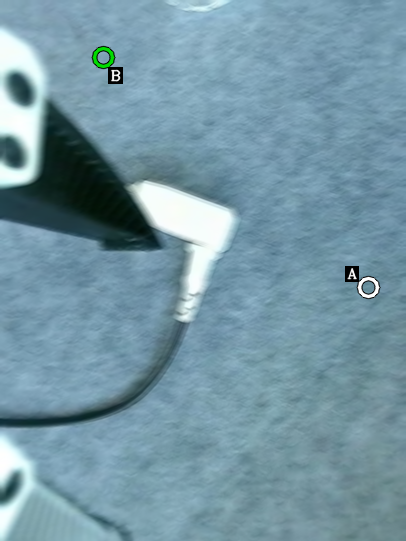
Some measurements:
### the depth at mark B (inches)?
8.4

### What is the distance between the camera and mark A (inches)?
7.6

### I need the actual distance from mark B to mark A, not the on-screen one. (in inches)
7.4

